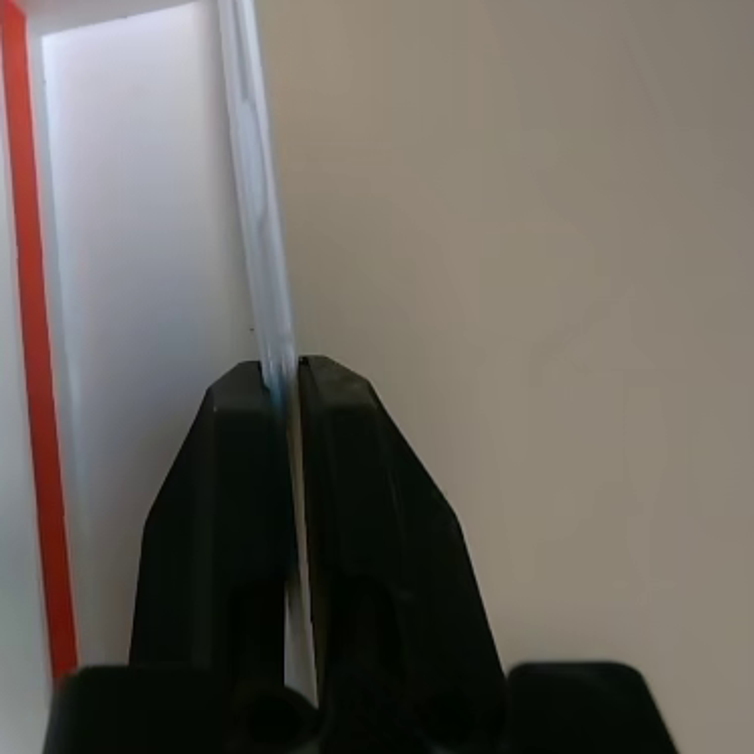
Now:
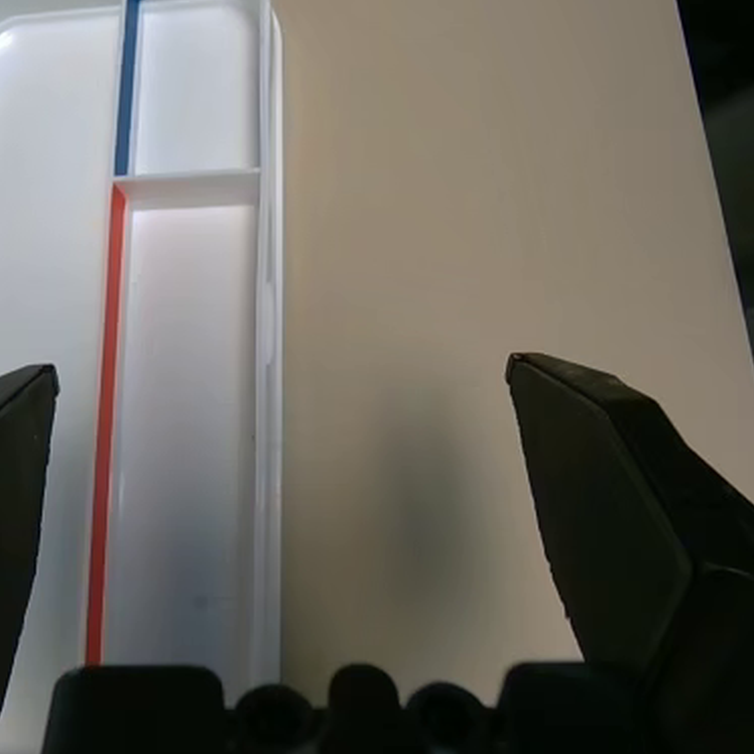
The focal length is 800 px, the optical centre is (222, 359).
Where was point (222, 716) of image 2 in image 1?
on the gripper
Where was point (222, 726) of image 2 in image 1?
on the gripper
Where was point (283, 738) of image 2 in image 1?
on the gripper
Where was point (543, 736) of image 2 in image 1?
on the gripper
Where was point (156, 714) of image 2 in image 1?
on the gripper
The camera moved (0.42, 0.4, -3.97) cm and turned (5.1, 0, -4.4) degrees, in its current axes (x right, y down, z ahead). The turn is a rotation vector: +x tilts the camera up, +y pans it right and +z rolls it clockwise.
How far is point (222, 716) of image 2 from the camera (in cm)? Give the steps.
In image 1: it moves with the camera, so can't triangulate
Depth by eye: about 6.3 cm
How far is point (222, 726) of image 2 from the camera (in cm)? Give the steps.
In image 1: it moves with the camera, so can't triangulate
Depth by eye: about 6.3 cm
